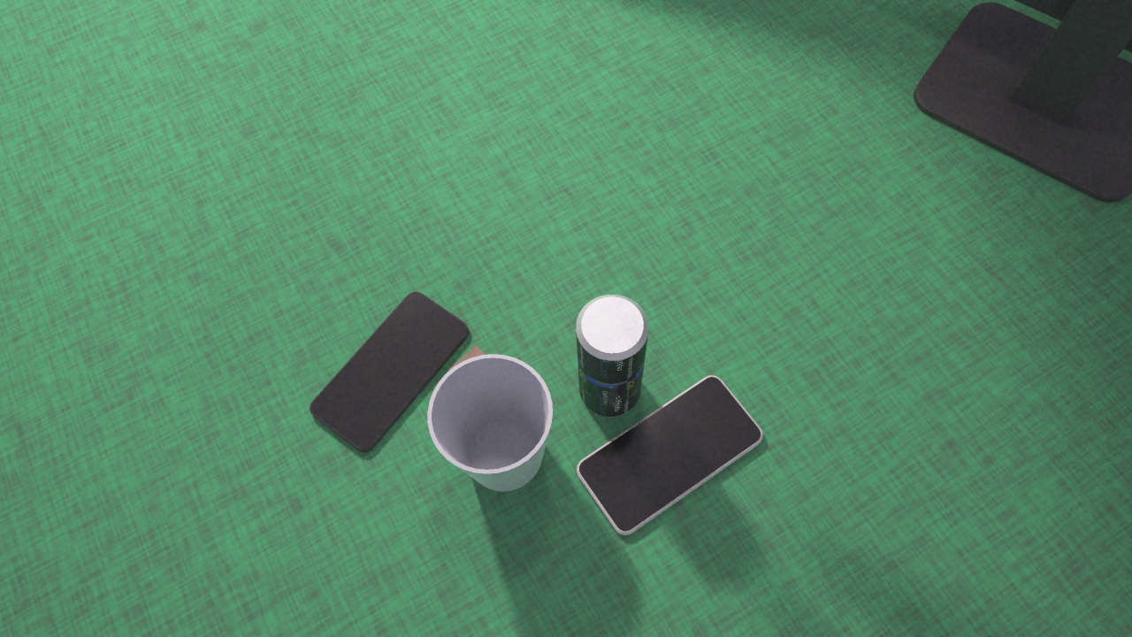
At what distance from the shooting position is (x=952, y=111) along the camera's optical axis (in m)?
0.84

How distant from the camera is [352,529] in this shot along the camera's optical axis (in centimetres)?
69.1

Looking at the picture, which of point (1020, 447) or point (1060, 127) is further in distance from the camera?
point (1060, 127)

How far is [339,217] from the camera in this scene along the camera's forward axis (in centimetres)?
81.9

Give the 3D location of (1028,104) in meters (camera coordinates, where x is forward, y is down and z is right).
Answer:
(0.830, -0.209, 0.451)

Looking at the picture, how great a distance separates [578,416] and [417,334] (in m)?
0.16

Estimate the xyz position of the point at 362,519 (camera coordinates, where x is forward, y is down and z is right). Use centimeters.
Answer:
(69.4, 16.4, -16.7)

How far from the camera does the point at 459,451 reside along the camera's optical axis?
67.6cm

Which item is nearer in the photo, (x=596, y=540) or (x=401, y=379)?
(x=596, y=540)

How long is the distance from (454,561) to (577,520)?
104 mm

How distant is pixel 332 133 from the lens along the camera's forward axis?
86.2cm

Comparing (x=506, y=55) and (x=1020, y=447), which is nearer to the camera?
(x=1020, y=447)

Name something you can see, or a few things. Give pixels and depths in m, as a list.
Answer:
- cup [492, 419]: 0.718 m

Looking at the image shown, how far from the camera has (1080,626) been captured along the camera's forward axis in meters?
0.64

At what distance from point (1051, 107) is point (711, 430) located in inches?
18.40

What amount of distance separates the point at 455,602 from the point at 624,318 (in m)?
0.26

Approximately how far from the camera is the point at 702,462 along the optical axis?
0.70m

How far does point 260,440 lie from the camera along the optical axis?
0.73m
